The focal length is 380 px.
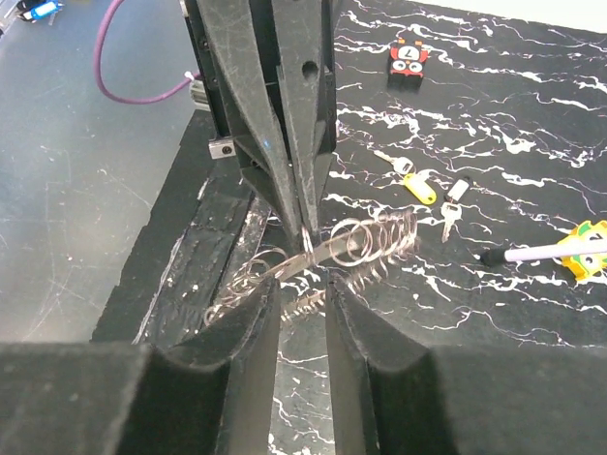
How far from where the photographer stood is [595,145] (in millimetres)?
499

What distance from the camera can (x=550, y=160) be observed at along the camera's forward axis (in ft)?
1.621

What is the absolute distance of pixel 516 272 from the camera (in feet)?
1.444

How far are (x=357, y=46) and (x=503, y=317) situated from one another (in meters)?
0.435

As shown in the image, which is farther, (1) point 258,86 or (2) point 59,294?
(2) point 59,294

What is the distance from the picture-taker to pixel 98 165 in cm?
52.6

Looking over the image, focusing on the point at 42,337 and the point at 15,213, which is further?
the point at 15,213

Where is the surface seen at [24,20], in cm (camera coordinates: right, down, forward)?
(-47.1, -34.9, 64.4)

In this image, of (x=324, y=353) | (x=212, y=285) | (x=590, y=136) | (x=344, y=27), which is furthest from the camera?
(x=344, y=27)

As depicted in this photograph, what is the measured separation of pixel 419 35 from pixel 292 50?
0.503 metres

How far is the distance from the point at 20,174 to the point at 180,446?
2.050 feet

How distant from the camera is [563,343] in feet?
1.339

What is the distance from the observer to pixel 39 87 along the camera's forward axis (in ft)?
1.924

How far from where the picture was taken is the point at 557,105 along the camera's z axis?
526 millimetres

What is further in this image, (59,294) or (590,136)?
(590,136)

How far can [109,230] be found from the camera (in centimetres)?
48.7

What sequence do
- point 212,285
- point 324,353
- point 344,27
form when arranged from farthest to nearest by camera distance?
point 344,27 → point 212,285 → point 324,353

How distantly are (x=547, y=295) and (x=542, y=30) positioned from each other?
16.50 inches

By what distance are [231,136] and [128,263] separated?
32.5 cm

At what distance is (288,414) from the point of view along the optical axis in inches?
15.57

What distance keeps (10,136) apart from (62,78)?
11.9 centimetres

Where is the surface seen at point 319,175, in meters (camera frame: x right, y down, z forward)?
(0.008, -0.027, 0.196)

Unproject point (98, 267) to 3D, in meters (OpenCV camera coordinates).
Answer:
(-0.254, 0.050, 0.469)
